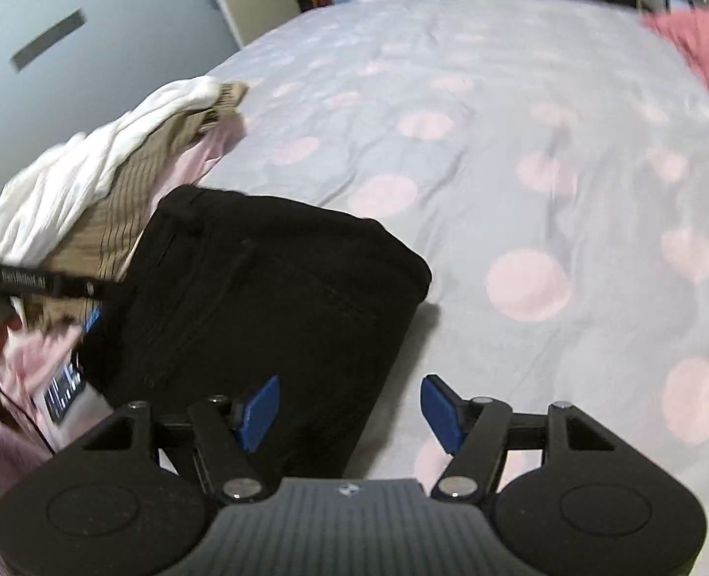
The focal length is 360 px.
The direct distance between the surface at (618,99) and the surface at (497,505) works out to sixty-two centimetres.
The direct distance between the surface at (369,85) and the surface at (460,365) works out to fifty-one centimetres.
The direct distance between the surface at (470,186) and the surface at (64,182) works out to fifty-four centimetres.
